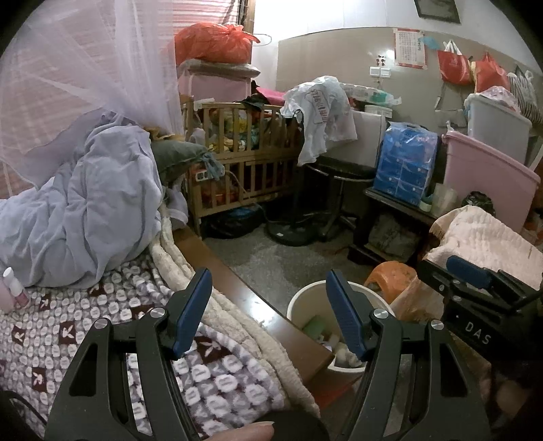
### Q: distance between point (x=426, y=171) and point (x=394, y=284) (centimetres)? Leave out the unit.
52.3

### What depth does the camera see point (x=426, y=171) at (centimetres)? Leave out the unit.
72.4

### Distance of point (x=322, y=80) from the lens (centimetres)? Leave out the unit.
92.1

### How much more remote from the camera is point (x=394, y=284) than point (x=236, y=387) (centimetres)? Leave out the unit.
53.6

### Work out how far point (x=213, y=378) is from point (x=322, y=80). In centimetres, please. Leave out the unit.
125.8

### From the camera, how far is point (x=179, y=173) (centimetres)? Leave out the unit.
52.9

### Could you check which is nearer to the camera, point (x=333, y=158) or point (x=213, y=378)?
point (x=213, y=378)

